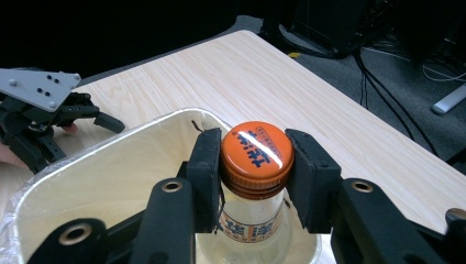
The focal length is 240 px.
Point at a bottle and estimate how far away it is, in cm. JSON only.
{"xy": [250, 217], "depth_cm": 9.3}
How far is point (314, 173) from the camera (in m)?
0.074
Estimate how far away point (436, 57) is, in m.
1.717
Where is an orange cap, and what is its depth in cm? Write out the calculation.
Pixel: (257, 156)
Edges: (257, 121), (257, 198)
Size in the image = 198 − 121 = 77 px
Real size ≈ 3.0 cm
Distance from the camera = focal length × real size / size in the image = 240 × 3.0 / 77 = 9.4 cm
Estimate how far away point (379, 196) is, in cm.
6.5
